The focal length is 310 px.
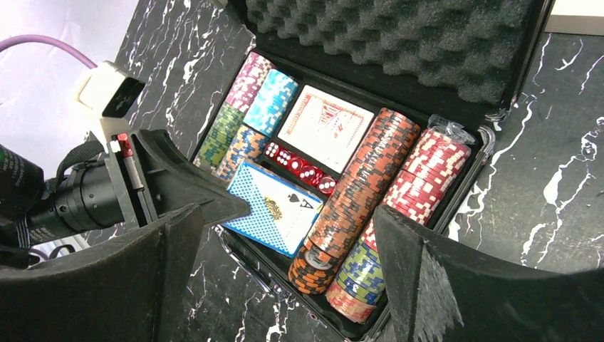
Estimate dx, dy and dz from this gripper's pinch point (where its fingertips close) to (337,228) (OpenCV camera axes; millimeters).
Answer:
(38, 29, 118)

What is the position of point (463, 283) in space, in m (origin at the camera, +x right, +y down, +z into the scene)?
(0.036, 0.024, 0.068)

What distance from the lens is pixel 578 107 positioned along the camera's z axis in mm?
233

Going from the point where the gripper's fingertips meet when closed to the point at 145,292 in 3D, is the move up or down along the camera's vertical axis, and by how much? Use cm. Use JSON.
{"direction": "down", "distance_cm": 1.9}

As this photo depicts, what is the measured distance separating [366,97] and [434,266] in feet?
0.732

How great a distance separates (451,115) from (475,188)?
2.64 inches

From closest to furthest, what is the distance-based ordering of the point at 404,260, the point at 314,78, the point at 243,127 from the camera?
the point at 404,260 < the point at 314,78 < the point at 243,127

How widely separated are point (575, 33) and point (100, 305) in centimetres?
34.4

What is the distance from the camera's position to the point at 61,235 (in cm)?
26.8

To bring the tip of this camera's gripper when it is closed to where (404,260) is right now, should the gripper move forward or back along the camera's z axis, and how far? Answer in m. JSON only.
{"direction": "back", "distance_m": 0.045}

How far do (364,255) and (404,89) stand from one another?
14.4cm

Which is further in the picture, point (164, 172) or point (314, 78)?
point (314, 78)

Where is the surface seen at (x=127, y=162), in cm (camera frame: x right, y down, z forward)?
(-14.5, -0.9, 25.4)

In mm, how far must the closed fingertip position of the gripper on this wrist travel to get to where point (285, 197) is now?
161

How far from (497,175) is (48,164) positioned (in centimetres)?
81.2

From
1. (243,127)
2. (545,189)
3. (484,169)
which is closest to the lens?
(545,189)

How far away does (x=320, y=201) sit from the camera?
0.301m

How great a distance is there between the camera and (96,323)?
0.234 feet

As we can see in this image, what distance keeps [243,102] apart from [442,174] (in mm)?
232

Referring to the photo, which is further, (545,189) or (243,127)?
(243,127)

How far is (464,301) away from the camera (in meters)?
0.068

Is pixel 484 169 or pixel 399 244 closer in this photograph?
pixel 399 244

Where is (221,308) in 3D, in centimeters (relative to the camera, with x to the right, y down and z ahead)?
(-9.9, 16.3, 37.2)

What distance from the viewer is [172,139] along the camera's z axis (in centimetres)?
48.6

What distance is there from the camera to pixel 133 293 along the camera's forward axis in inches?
3.44

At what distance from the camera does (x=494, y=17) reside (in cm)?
17.0

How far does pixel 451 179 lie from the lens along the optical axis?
23.5 centimetres
